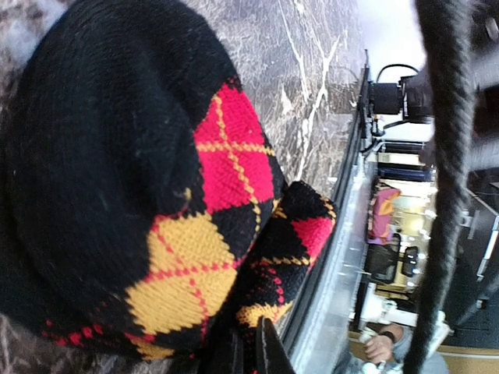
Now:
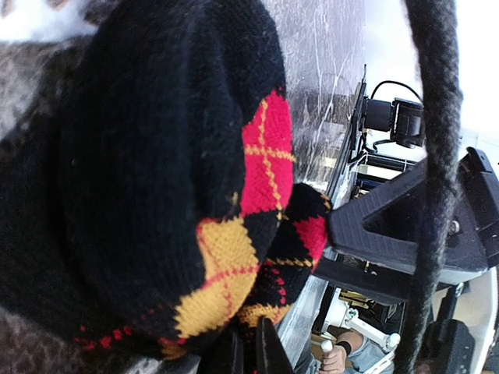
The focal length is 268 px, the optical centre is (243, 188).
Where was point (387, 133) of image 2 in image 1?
[399, 115]
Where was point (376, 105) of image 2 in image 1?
[383, 88]
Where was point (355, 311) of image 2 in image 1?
[393, 302]
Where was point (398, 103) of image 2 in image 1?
[404, 82]
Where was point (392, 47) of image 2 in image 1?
[391, 27]
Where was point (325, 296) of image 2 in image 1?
[359, 293]
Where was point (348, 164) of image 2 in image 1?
[361, 154]
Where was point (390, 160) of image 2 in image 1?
[408, 145]
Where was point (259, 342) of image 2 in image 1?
on the gripper
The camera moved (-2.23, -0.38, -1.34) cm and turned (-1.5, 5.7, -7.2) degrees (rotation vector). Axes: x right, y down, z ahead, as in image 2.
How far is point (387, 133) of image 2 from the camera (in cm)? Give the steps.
In image 1: (399, 115)
Lens distortion: too large to triangulate
Estimated depth ≈ 49.6 cm
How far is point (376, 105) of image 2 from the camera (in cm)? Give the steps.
In image 1: (383, 88)
Lens distortion: too large to triangulate
Estimated depth ≈ 46.2 cm
